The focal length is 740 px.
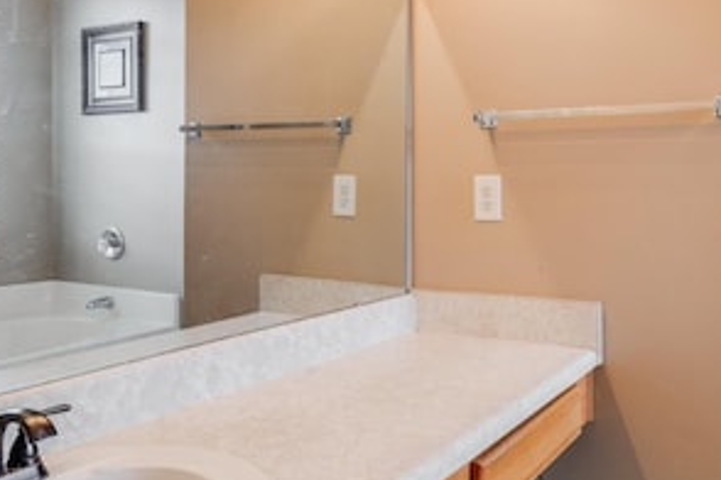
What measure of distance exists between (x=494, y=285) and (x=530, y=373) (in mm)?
402

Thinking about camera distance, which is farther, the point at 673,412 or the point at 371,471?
the point at 673,412

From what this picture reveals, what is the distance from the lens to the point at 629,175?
1705 mm

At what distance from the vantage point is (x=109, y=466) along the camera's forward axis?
1.09 m

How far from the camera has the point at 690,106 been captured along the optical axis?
1601 millimetres

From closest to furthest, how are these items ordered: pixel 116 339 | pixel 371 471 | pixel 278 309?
pixel 371 471 → pixel 116 339 → pixel 278 309

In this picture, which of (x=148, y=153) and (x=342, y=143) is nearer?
(x=148, y=153)

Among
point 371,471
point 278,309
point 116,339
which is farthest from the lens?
point 278,309

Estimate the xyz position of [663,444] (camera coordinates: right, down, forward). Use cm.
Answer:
(73, 49, 172)

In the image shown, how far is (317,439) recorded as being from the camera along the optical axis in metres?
1.20

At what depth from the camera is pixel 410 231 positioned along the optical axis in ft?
6.72

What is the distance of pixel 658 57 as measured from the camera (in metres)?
1.65

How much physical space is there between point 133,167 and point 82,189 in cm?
11

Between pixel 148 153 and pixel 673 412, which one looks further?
pixel 673 412

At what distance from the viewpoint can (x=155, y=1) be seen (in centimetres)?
140

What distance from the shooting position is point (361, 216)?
1.93 meters

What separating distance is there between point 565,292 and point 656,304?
223 mm

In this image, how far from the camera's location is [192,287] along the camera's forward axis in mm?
1488

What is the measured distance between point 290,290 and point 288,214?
0.58 feet

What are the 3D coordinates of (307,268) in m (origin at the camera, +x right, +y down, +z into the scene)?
(-0.12, 0.06, 1.76)

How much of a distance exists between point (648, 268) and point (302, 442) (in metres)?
0.96

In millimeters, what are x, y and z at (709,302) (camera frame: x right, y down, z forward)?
(804, 143, 1621)

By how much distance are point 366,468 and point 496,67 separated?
1179 mm
